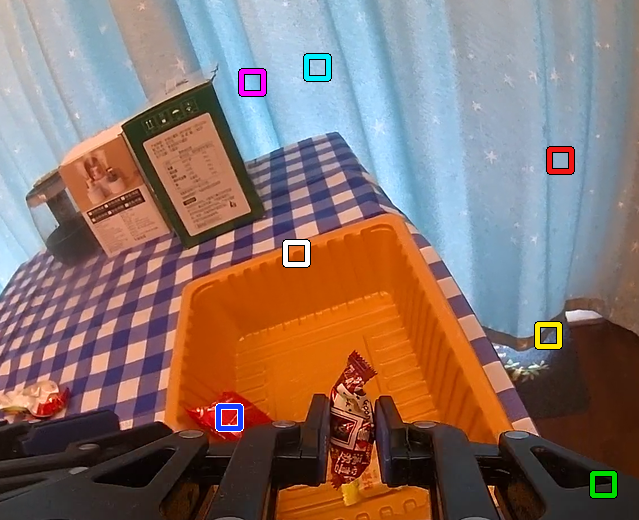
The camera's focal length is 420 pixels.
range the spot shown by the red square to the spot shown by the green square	35.1 inches
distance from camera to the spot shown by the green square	2.1 inches
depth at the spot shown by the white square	15.1 inches
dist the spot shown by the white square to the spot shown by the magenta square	21.4 inches
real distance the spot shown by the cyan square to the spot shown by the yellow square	38.2 inches
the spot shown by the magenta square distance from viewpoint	30.9 inches
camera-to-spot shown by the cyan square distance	28.4 inches
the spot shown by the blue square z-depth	10.7 inches
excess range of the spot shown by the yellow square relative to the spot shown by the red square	13.0 inches
